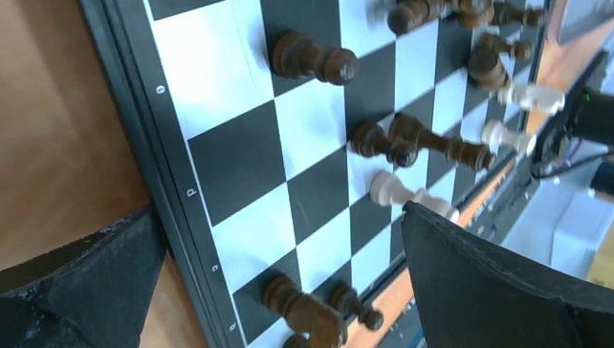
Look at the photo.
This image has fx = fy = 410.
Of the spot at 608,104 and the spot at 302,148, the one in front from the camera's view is the spot at 302,148.
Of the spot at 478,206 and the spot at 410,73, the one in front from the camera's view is the spot at 410,73.
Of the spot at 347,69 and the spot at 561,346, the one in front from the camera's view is the spot at 561,346.
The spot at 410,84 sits 20.6 cm from the camera.
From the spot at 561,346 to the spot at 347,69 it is 9.3 cm.
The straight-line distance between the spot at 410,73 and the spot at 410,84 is 0.6 cm.
